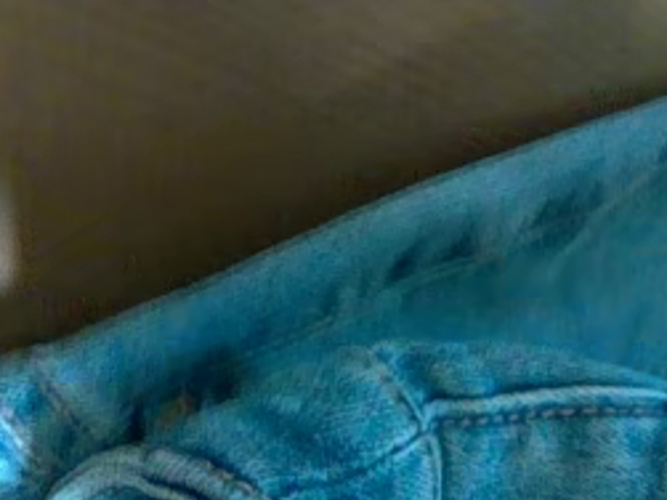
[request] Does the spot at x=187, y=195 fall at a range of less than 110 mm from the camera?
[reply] No
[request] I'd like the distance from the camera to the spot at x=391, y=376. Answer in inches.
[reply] 4.7
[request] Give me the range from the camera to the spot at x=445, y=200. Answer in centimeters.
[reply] 16.8
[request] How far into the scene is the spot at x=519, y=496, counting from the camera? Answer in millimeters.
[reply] 115
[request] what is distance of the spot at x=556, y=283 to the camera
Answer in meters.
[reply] 0.199
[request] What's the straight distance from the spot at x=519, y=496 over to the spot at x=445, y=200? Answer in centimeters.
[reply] 6.8
